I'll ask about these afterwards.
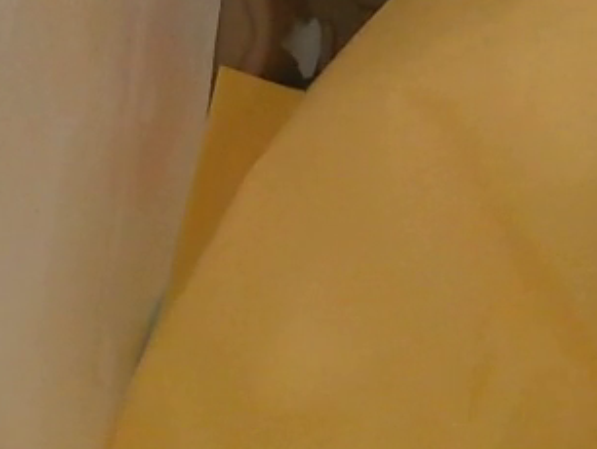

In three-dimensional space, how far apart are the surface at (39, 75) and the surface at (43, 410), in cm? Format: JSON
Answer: {"value_cm": 7.1}
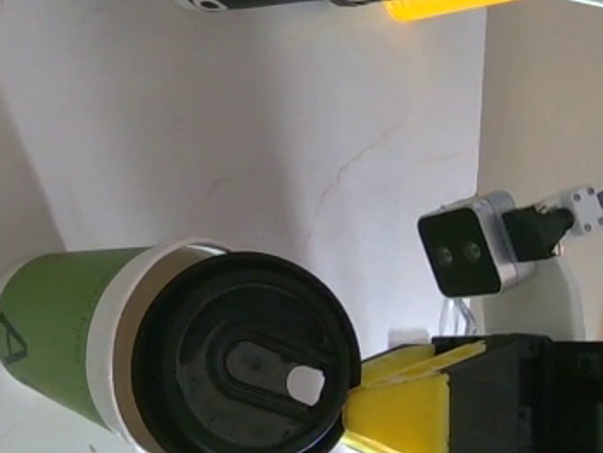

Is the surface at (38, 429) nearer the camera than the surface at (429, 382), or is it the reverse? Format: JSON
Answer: {"value": "surface at (429, 382)"}
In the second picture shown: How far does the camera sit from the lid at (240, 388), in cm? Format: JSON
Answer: {"value_cm": 23.7}
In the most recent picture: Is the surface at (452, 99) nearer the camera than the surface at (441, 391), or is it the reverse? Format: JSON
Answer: {"value": "surface at (441, 391)"}
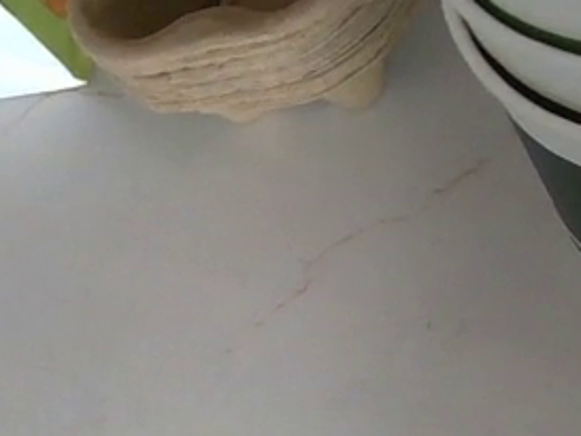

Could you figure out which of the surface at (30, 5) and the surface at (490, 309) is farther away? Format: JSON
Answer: {"value": "surface at (30, 5)"}
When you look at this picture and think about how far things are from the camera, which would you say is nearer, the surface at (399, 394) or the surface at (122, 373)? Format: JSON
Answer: {"value": "surface at (399, 394)"}
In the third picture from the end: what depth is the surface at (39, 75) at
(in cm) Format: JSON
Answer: {"value_cm": 13.7}
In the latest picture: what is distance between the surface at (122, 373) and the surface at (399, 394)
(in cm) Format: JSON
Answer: {"value_cm": 9.8}
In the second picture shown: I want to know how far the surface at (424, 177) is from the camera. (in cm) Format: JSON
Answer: {"value_cm": 65.6}
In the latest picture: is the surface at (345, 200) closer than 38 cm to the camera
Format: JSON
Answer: {"value": true}
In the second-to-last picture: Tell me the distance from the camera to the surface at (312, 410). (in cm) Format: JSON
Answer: {"value_cm": 24.6}
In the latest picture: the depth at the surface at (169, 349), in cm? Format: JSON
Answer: {"value_cm": 27.6}
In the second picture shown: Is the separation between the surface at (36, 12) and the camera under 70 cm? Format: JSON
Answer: {"value": true}
